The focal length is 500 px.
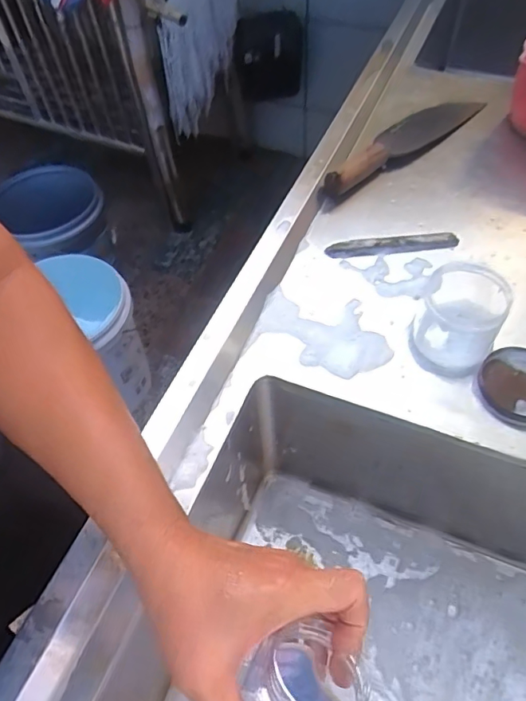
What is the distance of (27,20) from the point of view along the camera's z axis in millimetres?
1348

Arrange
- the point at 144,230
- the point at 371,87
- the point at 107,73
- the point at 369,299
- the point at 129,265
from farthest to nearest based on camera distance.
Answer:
1. the point at 144,230
2. the point at 129,265
3. the point at 107,73
4. the point at 371,87
5. the point at 369,299

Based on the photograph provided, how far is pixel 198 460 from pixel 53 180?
52.21 inches

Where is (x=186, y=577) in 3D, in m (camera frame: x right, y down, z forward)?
(-0.045, 0.134, 0.296)

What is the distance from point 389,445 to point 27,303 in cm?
40.6

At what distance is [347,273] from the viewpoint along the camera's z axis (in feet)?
2.12

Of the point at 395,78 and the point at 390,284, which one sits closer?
the point at 390,284

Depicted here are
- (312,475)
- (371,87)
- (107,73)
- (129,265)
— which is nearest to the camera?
(312,475)

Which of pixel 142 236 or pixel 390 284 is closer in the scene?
pixel 390 284

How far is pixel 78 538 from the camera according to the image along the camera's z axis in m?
0.44

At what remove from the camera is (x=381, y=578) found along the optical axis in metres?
0.69

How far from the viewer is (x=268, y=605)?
0.29 meters

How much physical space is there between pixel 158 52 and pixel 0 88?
685mm

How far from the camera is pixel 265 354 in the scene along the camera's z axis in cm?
57.4

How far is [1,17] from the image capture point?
137.9cm

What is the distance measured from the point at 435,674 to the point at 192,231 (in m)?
1.53

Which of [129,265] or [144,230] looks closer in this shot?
[129,265]

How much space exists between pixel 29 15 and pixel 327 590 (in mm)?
1596

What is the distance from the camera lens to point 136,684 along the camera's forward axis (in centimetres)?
61.1

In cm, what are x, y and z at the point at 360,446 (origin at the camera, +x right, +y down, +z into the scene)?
(11.6, 11.4, 59.6)

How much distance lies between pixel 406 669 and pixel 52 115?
68.19 inches

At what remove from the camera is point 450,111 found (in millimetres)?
832

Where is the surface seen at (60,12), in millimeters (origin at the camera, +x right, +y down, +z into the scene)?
(-514, -857, 1272)
